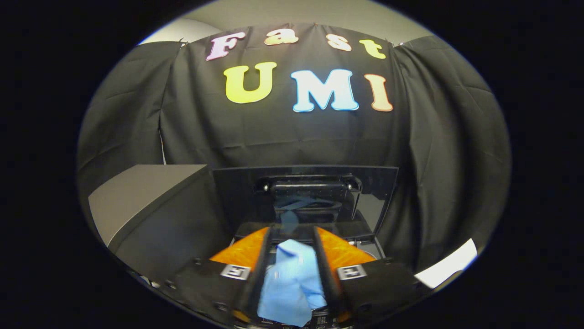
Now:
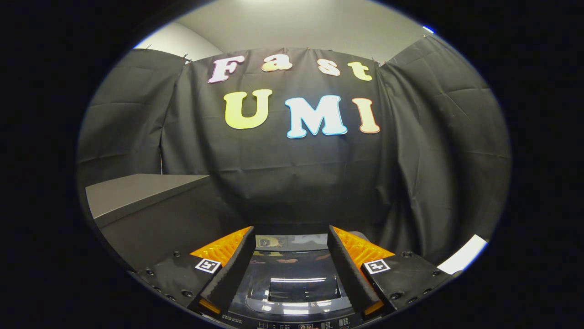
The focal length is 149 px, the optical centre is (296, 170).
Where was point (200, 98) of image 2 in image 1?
[198, 76]
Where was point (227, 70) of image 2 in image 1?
[226, 46]
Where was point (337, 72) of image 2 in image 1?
[348, 47]
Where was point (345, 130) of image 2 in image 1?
[356, 106]
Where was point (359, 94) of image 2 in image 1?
[372, 71]
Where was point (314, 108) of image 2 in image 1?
[322, 81]
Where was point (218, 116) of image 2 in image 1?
[218, 92]
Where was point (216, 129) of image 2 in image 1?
[217, 105]
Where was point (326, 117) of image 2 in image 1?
[336, 91]
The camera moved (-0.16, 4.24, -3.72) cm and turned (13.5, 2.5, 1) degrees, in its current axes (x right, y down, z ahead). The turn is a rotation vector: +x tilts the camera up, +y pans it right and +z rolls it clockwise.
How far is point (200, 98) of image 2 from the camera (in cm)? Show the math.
Same point in image 1: (198, 76)
Lens distortion: too large to triangulate
Depth ≈ 74.1 cm
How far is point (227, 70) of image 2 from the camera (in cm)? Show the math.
Same point in image 1: (226, 46)
Lens distortion: too large to triangulate
Depth ≈ 77.7 cm
